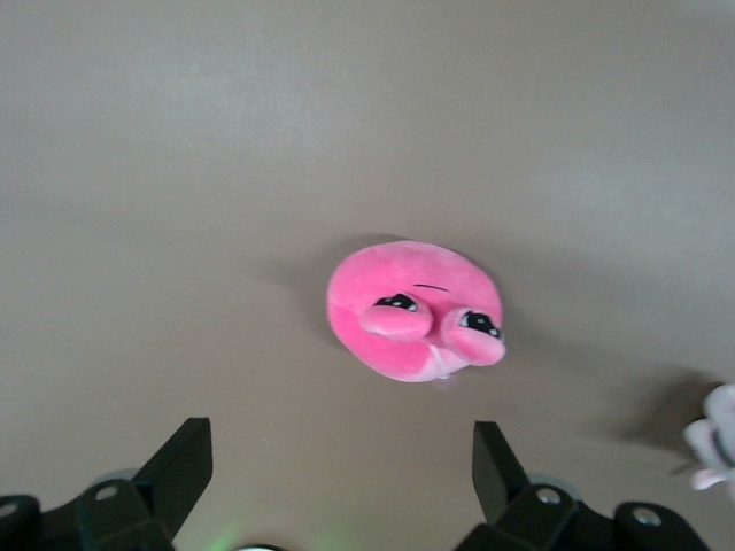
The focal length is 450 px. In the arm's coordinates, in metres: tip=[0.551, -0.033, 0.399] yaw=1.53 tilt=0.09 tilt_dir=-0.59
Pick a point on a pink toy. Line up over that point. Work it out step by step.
Pink toy: pixel (411, 307)
Where the gripper would land: (371, 307)
Error right in the picture ≈ 0.034 m
Error up in the picture ≈ 0.000 m
Picture right, in the arm's axes = (cos(yaw), sin(yaw)) = (cos(1.53), sin(1.53)) = (0.041, 0.999)
Picture up, in the arm's axes = (-sin(yaw), cos(yaw)) = (-0.999, 0.041)
Move = error right × picture right + error up × picture up = 0.034 × (0.041, 0.999) + 0.000 × (-0.999, 0.041) = (0.001, 0.034) m
Goal = tip + move = (0.551, -0.033) + (0.001, 0.034) = (0.552, 0.001) m
Distance to move = √(0.001² + 0.034²) = 0.034 m
Already lined up (within 0.02 m)? 0.034 ≥ 0.02, so no
